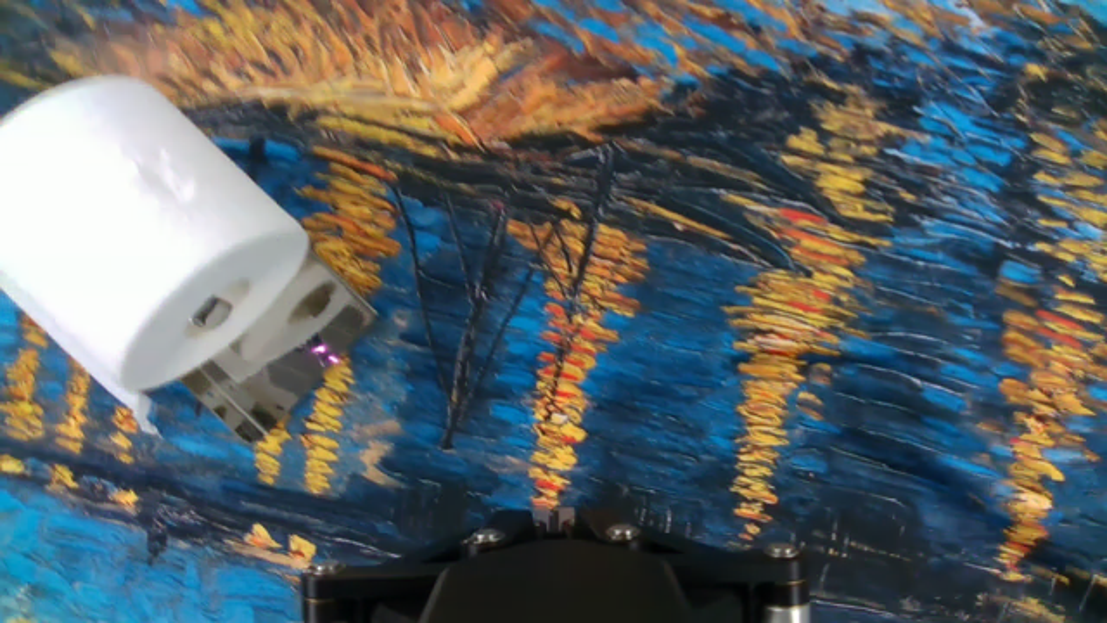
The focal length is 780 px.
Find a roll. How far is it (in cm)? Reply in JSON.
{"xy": [156, 250], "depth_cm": 33.7}
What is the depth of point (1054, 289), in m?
0.417
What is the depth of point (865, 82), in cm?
42.5
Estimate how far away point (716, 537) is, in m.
0.431
